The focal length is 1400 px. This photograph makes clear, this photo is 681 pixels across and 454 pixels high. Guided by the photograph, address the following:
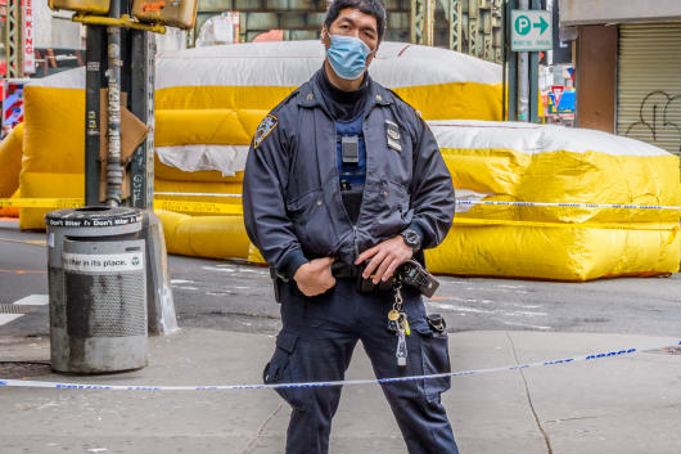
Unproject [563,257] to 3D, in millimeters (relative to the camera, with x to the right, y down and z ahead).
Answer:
(2464, 340, 15523)

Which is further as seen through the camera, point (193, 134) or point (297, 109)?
point (193, 134)

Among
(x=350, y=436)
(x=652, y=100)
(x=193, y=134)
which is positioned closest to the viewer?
(x=350, y=436)

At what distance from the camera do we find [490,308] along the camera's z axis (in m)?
13.6

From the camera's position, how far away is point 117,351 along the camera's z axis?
9115 mm

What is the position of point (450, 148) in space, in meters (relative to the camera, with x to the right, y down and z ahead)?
(1.27, -0.90, 16.14)

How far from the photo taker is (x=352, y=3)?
508cm

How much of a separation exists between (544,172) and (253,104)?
18.3 ft

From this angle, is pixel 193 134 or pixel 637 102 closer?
pixel 193 134

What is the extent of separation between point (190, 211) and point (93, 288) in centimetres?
1027

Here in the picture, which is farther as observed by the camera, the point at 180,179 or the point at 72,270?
the point at 180,179

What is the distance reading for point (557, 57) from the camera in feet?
148

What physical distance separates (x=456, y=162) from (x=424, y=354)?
11144 millimetres

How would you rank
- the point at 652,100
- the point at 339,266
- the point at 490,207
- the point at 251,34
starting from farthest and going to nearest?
the point at 251,34, the point at 652,100, the point at 490,207, the point at 339,266

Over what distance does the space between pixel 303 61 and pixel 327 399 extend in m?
15.5

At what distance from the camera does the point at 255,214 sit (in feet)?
16.1

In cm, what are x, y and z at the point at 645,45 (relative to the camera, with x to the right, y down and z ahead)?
(553, -328, 2535)

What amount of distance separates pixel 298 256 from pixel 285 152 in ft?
1.31

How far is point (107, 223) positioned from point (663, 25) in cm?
1803

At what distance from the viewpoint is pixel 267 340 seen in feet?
35.4

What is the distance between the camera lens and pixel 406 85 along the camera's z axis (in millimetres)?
19615

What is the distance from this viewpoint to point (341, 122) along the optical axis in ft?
16.4

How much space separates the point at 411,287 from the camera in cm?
491
